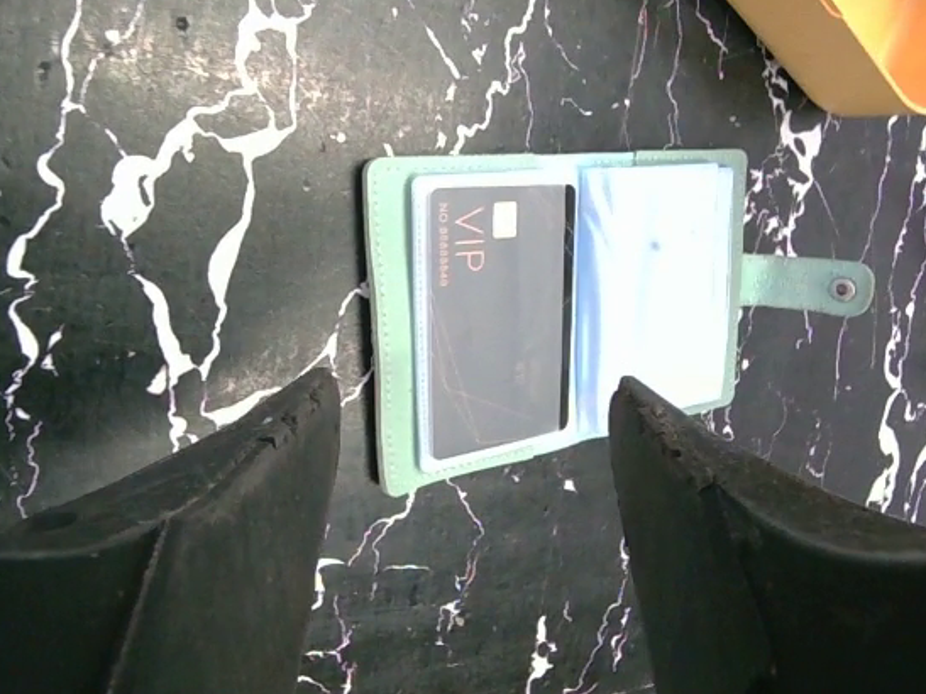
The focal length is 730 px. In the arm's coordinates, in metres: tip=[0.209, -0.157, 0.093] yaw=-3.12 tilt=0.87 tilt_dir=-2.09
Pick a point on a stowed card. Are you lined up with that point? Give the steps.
Stowed card: at (493, 220)
Going straight down, the gripper lands at: (335, 325)
Error right in the image ≈ 0.048 m
Error up in the image ≈ 0.030 m
Image right, in the arm's axes = (cos(yaw), sin(yaw)) = (cos(-3.12), sin(-3.12)) = (-1.000, -0.022)
Image up, in the arm's axes = (-sin(yaw), cos(yaw)) = (0.022, -1.000)
Move = error right · image right + error up · image up = 0.048 · (-1.000, -0.022) + 0.030 · (0.022, -1.000) = (-0.047, -0.031) m
Target = tip + move = (0.209, -0.157) + (-0.047, -0.031) = (0.162, -0.188) m
Distance to move = √((-0.047)² + (-0.031)²) = 0.056 m
Lined up (within 0.02 m)? 0.056 ≥ 0.02, so no
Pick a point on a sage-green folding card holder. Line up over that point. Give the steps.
Sage-green folding card holder: at (798, 283)
Going straight down, the gripper lands at: (335, 325)
Error right in the image ≈ 0.188 m
Error up in the image ≈ 0.002 m
Image right, in the arm's axes = (cos(yaw), sin(yaw)) = (cos(-3.12), sin(-3.12)) = (-1.000, -0.022)
Image up, in the arm's axes = (-sin(yaw), cos(yaw)) = (0.022, -1.000)
Move = error right · image right + error up · image up = 0.188 · (-1.000, -0.022) + 0.002 · (0.022, -1.000) = (-0.188, -0.006) m
Target = tip + move = (0.209, -0.157) + (-0.188, -0.006) = (0.021, -0.163) m
Distance to move = √((-0.188)² + (-0.006)²) = 0.188 m
Lined up before the move (within 0.02 m)? 0.188 ≥ 0.02, so no
